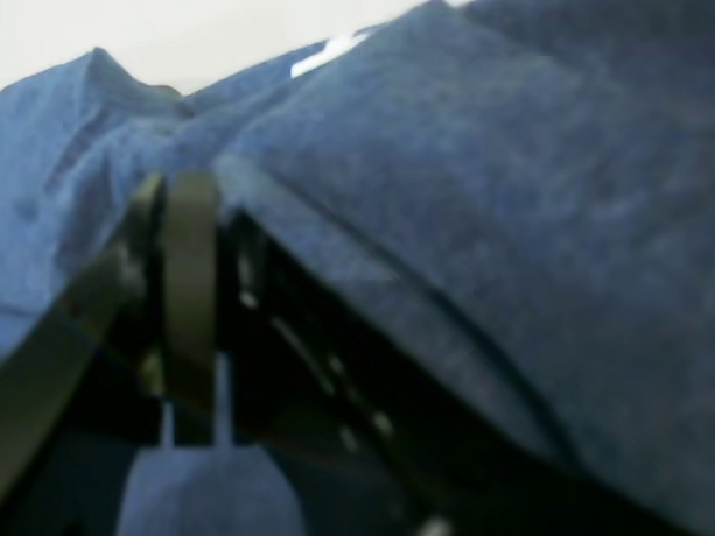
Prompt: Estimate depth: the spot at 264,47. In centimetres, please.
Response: Maybe 16 cm.

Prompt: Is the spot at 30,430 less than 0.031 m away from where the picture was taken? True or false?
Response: false

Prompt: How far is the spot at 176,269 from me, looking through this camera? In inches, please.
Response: Approximately 4 in.

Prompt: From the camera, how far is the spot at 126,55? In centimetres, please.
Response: I'd say 20 cm.

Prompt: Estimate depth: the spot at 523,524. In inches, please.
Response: About 2 in.

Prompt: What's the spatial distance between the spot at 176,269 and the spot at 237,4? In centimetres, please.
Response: My estimate is 11 cm.

